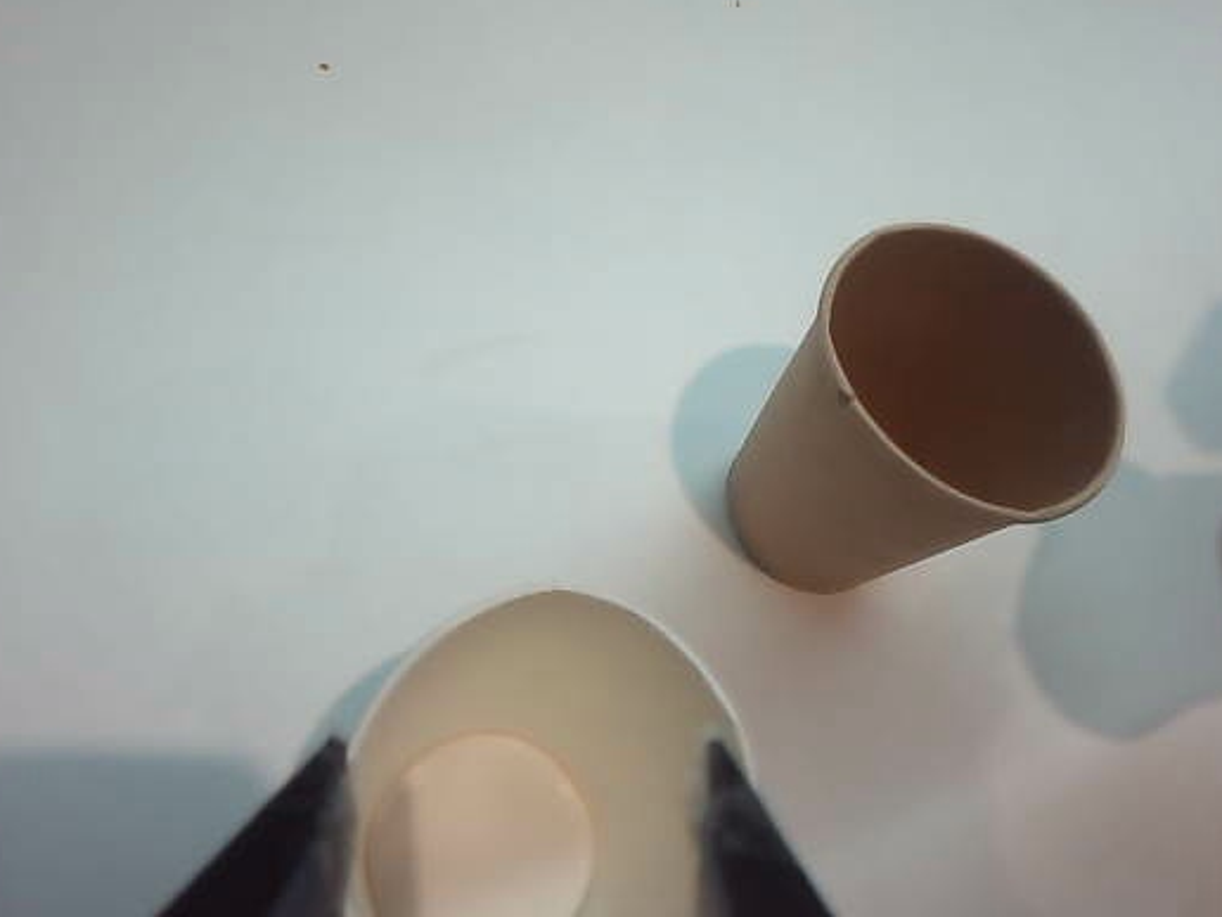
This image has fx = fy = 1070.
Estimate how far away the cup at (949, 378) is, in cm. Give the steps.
Real span ~ 9.4 cm
Edges: (741, 451), (1095, 329)
Span in the image = sqrt((1095 - 741)**2 + (451 - 329)**2) = 374 px
Distance = focal length * real span / span in the image = 1070 * 9.4 / 374 = 26.9 cm
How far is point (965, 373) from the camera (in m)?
0.288
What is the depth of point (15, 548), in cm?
25.9
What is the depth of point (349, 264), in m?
0.322
